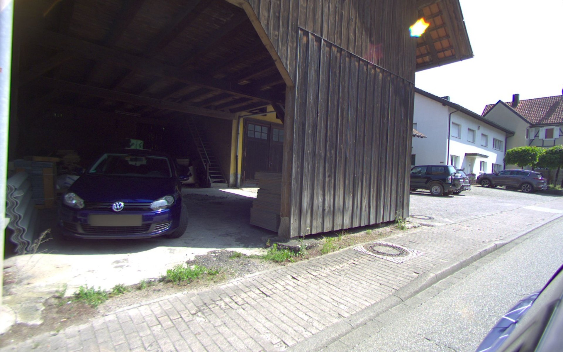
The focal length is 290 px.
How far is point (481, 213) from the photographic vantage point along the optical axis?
34.3ft

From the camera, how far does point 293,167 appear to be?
4968mm

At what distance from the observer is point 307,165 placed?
515 cm

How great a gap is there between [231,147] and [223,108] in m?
1.82

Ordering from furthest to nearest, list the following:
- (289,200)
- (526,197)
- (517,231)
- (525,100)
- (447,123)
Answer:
(525,100) > (447,123) > (526,197) > (517,231) > (289,200)

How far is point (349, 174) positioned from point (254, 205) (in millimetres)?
2056

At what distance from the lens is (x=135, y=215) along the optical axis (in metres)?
4.15

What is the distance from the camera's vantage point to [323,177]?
5.46 metres

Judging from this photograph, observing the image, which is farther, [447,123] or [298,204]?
[447,123]

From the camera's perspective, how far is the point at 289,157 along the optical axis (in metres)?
5.05

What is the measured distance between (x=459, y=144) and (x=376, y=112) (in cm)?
2483

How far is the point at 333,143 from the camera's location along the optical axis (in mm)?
5606

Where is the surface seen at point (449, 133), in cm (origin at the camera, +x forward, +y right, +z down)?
(2540, 1502, -330)

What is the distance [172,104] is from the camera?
12.6 metres

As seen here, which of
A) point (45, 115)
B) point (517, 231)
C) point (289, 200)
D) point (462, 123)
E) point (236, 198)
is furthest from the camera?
point (462, 123)

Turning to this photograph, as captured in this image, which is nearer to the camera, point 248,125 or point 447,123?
point 248,125

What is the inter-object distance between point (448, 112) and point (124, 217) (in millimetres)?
27848

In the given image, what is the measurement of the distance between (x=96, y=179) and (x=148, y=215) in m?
1.08

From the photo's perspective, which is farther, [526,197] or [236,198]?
[526,197]

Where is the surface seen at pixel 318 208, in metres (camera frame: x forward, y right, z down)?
(5.31, 0.74, 0.63)

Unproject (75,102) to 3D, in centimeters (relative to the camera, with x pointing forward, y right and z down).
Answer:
(1369, -953, -317)

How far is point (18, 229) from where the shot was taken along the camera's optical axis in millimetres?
3755

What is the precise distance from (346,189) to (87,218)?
4.41 metres
